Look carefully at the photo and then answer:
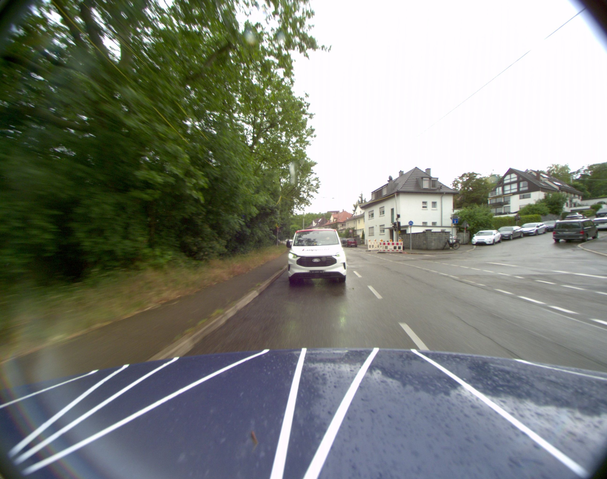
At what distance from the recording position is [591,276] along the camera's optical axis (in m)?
7.49

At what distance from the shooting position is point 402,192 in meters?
28.9

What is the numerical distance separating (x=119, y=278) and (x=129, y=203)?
1.96 meters

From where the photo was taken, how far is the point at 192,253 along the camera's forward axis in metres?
7.89

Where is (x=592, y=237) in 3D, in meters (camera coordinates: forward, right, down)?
(20.05, 27.03, -0.43)

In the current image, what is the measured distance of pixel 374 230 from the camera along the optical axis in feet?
123

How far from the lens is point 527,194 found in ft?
175

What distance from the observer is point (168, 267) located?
6.86 meters

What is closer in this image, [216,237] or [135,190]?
[135,190]

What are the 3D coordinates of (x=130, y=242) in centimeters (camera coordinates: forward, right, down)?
(565, -461, 3)

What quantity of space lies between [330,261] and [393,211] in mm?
28317

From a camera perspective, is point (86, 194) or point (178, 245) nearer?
point (86, 194)

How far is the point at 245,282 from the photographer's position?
24.7 ft

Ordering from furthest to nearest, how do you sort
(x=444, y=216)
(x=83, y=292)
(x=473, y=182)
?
(x=473, y=182) > (x=444, y=216) > (x=83, y=292)

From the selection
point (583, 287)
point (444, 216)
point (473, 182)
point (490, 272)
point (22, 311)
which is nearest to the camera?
point (22, 311)

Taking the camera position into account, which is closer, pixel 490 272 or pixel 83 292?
pixel 83 292

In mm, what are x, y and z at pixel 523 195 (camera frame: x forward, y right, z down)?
(53824, 55295, -11639)

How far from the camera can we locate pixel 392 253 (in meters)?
20.9

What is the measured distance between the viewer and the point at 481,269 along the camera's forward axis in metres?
9.71

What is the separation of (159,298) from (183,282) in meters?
1.21

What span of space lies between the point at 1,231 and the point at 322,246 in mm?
7422

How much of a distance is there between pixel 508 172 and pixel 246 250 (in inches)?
2763

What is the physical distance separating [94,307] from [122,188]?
2.74 meters
